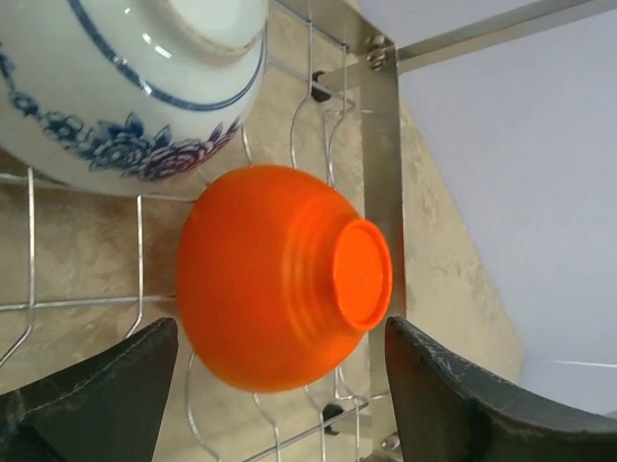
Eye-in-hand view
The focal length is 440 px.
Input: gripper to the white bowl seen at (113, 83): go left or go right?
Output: Left
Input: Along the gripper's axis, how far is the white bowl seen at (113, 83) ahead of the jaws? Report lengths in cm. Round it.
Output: 3 centimeters
